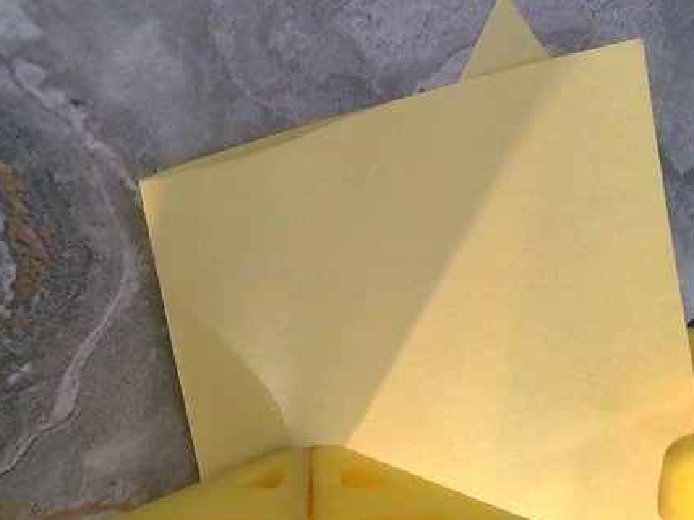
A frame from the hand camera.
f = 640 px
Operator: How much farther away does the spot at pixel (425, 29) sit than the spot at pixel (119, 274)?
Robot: Roughly 0.9 inches farther from the camera.
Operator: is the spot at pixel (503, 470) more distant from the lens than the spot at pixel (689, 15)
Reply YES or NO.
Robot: NO.
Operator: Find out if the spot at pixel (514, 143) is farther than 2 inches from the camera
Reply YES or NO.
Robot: YES.
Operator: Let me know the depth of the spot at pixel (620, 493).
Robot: Maybe 4.8 inches.
